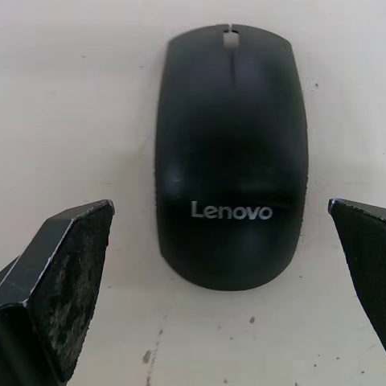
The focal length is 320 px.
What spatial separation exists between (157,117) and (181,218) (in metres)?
0.04

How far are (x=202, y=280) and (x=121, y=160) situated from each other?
5.9 centimetres

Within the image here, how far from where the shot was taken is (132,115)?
136 mm

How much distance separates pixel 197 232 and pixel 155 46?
0.310 ft

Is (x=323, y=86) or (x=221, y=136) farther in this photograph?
(x=323, y=86)

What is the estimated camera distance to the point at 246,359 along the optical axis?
112mm

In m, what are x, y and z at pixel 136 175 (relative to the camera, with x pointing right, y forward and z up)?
(-0.024, 0.129, 0.007)

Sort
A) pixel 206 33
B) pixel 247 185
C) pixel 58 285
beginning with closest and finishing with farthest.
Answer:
pixel 58 285 < pixel 247 185 < pixel 206 33

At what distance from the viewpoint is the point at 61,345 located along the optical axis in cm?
6.3

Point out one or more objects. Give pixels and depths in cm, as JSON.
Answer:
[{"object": "mouse cover", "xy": [232, 152], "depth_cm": 10.8}]

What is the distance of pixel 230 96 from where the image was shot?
0.380 feet

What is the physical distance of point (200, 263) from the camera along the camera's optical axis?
108mm

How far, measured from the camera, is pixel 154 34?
0.15m

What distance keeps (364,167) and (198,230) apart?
77 mm

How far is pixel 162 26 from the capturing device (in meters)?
0.15

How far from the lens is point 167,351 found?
0.11 meters

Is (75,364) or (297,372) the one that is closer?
(75,364)

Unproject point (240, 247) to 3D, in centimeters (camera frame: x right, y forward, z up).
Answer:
(1.6, 10.6, -1.8)
